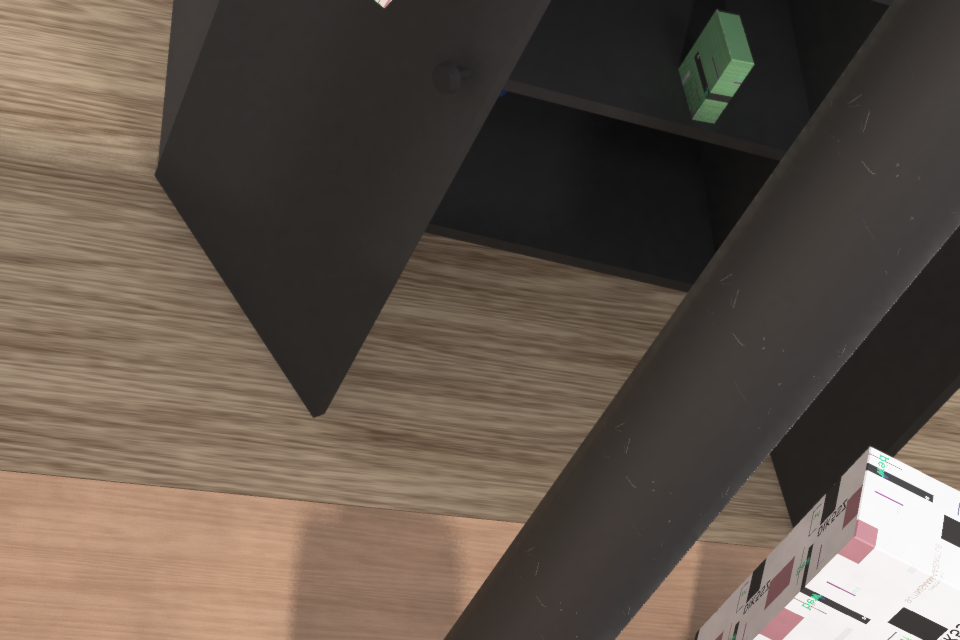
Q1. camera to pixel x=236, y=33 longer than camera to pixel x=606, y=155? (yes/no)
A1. No.

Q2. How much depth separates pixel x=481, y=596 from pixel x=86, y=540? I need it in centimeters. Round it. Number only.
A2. 26

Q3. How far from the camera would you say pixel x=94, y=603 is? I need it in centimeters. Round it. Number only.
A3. 102

